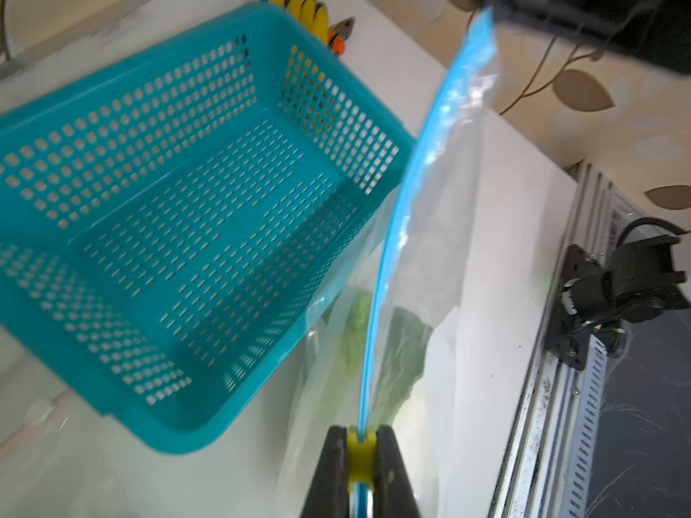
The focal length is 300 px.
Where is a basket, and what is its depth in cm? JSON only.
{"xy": [146, 213], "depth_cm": 32.9}
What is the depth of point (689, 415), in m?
0.507
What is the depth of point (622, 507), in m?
0.413
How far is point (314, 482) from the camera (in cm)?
7.2
